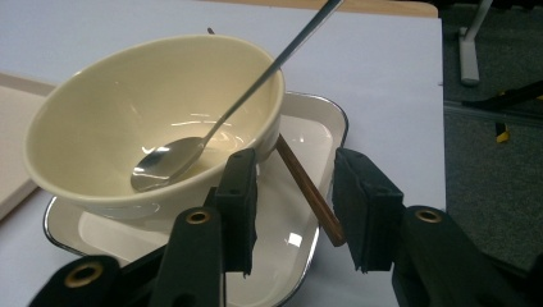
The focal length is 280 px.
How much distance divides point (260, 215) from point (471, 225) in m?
0.930

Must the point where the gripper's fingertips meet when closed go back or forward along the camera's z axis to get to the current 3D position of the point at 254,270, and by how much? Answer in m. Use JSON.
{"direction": "forward", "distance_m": 0.032}

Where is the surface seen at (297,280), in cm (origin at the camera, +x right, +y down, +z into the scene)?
(1.2, 5.5, 12.0)

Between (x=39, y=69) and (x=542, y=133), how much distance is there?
58.45 inches

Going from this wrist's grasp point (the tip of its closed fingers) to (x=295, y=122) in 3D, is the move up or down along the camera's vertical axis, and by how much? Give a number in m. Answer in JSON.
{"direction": "up", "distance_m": 0.030}

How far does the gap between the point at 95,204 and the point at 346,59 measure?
24.2 centimetres

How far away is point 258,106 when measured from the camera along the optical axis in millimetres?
166

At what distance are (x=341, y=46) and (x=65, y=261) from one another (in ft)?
0.934

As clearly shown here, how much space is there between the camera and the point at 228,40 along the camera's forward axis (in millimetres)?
167

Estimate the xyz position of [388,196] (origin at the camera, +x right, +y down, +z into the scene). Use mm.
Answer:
(29, 11, 69)

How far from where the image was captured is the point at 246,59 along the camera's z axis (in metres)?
0.163

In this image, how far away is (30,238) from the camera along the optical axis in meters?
0.166

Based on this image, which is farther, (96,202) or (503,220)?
(503,220)

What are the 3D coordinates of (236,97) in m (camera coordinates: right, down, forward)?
(-0.022, -0.036, 0.179)

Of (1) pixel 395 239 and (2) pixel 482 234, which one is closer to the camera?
(1) pixel 395 239

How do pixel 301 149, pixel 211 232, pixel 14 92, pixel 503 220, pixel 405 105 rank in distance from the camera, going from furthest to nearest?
1. pixel 503 220
2. pixel 14 92
3. pixel 405 105
4. pixel 301 149
5. pixel 211 232

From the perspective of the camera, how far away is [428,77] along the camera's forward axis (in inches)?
9.38

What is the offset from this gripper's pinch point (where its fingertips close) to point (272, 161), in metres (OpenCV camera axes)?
(-0.008, -0.001, 0.076)

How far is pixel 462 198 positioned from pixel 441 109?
86.5cm

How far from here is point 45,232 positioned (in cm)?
14.5

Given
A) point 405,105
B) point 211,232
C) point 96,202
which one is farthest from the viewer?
point 405,105

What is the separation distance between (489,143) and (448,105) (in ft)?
0.742

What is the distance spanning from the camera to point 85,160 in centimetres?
14.8

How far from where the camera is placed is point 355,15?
1.077 ft

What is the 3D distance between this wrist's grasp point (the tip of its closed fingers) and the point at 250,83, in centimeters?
7.6

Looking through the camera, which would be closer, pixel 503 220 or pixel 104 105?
pixel 104 105

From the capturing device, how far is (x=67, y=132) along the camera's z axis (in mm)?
143
